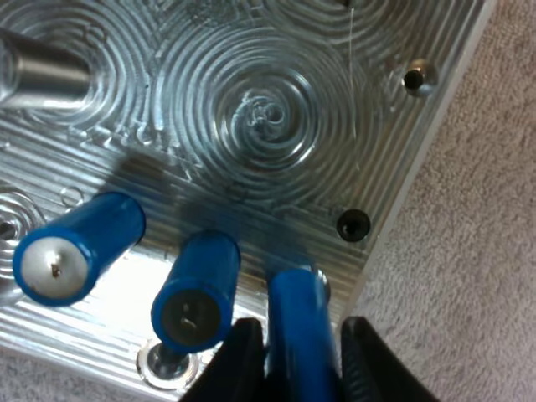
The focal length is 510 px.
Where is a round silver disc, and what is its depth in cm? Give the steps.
Pixel: (54, 268)
Endpoints: (54, 237), (54, 298)
Span in pixels = 298 - 237 = 61 px
Actual span ~ 1.3 cm
Distance = focal length * actual span / span in pixels = 510 * 1.3 / 61 = 10.9 cm
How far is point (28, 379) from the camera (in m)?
0.22
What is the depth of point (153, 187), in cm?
15.2
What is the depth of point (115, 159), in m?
0.15
